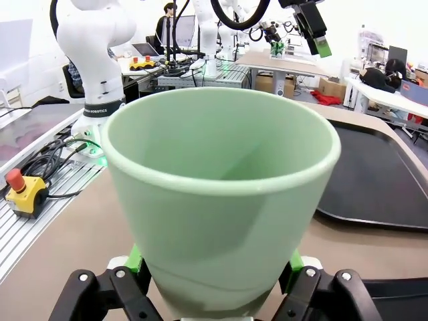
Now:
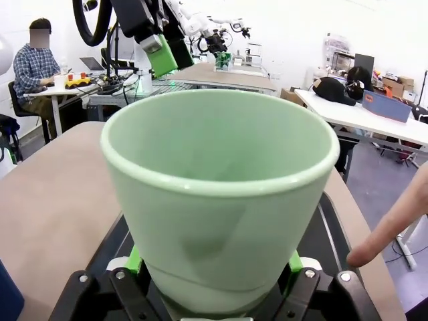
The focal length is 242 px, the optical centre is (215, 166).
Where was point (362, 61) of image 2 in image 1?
[396, 53]
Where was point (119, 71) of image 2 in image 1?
[177, 56]
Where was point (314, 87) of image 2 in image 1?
[361, 75]
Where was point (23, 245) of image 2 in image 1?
hidden
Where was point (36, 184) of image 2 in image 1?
hidden
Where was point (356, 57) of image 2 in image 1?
[390, 49]
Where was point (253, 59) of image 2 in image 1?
[295, 48]
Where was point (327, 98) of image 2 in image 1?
[372, 86]
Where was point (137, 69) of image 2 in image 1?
[204, 55]
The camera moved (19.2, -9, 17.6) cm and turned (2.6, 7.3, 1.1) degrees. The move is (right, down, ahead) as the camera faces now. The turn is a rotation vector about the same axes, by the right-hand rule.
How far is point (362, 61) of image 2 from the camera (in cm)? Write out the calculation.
In image 1: (396, 53)
Lens distortion: too large to triangulate
Depth ≈ 282.7 cm
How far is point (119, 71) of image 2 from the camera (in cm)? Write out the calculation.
In image 1: (177, 56)
Lens distortion: too large to triangulate
Depth ≈ 195.7 cm
